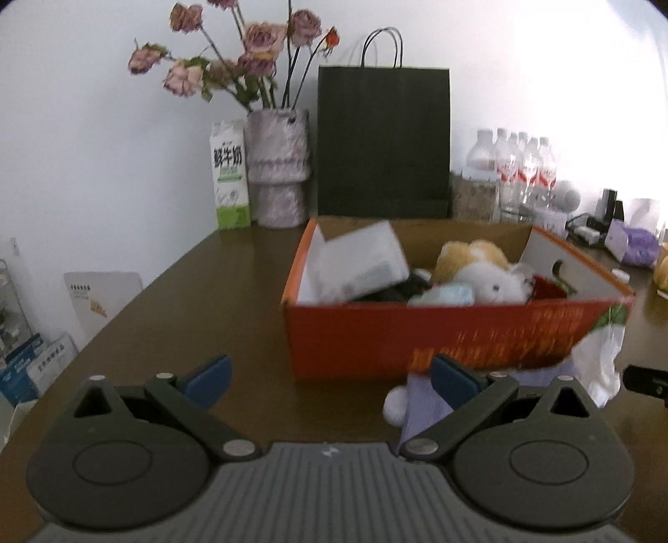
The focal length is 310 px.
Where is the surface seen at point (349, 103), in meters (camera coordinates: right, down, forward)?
(0.033, -0.328, 0.516)

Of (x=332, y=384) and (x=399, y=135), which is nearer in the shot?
(x=332, y=384)

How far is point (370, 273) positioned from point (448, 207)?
0.412 meters

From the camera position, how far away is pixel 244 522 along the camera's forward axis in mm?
36

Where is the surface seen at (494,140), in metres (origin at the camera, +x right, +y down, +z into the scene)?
(0.374, -0.320, 0.596)

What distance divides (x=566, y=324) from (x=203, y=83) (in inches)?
24.90

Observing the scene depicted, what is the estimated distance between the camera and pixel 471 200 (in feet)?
1.869

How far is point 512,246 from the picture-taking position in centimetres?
40.9

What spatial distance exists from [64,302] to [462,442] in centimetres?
141.4

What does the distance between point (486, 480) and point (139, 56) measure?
27.30 inches

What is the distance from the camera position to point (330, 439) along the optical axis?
188 millimetres

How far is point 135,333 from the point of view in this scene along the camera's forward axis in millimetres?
296

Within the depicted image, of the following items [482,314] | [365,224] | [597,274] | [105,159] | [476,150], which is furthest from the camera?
[105,159]

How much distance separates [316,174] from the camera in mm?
574

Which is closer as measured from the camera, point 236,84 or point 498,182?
point 236,84

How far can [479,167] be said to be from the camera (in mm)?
622

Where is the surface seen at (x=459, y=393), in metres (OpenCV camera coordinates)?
(0.048, 0.043, 0.104)

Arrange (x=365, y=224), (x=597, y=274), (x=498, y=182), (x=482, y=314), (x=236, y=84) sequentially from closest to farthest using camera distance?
(x=482, y=314) → (x=597, y=274) → (x=365, y=224) → (x=236, y=84) → (x=498, y=182)

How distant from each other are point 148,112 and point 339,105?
0.517 m

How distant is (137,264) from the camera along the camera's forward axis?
816mm

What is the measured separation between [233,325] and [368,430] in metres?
0.184

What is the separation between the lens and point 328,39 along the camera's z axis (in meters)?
0.378
